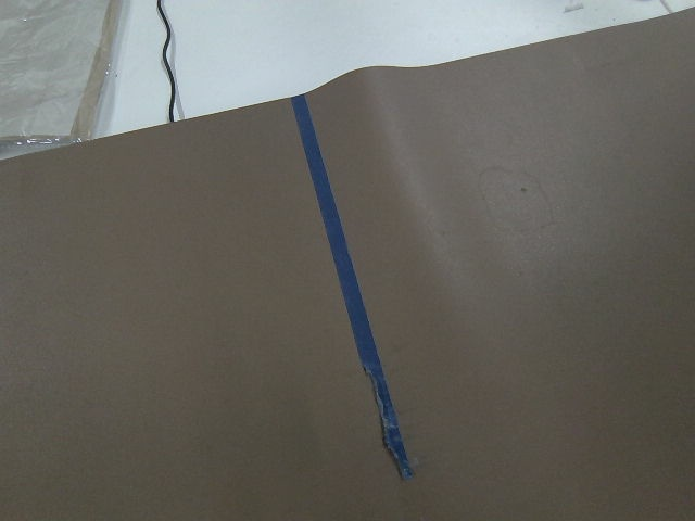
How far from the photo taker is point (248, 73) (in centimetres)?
51.0

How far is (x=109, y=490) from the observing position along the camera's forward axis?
9.97 inches

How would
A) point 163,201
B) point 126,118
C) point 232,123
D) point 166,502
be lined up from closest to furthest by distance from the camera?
point 166,502 → point 163,201 → point 232,123 → point 126,118

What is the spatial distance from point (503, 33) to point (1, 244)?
48.1 centimetres

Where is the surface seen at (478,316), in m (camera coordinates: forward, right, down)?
(0.281, 0.072, 0.029)

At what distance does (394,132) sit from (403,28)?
0.247 meters

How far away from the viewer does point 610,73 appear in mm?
352

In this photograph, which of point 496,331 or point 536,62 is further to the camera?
point 536,62

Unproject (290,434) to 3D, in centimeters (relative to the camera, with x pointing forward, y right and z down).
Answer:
(26.0, -3.0, 8.8)

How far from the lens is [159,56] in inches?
20.70

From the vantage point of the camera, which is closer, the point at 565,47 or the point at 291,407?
the point at 291,407

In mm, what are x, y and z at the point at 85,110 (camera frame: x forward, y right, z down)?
(481, -251, -146)

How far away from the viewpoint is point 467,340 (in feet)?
0.905

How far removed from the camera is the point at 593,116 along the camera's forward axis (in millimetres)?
337

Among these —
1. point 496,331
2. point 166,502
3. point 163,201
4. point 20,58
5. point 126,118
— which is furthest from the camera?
point 20,58

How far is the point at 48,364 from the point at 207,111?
0.293 m

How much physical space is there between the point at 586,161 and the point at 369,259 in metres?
0.155

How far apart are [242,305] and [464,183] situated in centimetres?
15.6

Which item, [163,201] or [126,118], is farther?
[126,118]

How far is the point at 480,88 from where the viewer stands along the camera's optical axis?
35.2 centimetres

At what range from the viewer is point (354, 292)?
0.291 m

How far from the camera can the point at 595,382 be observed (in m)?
0.263

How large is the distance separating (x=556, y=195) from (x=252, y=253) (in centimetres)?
19.0
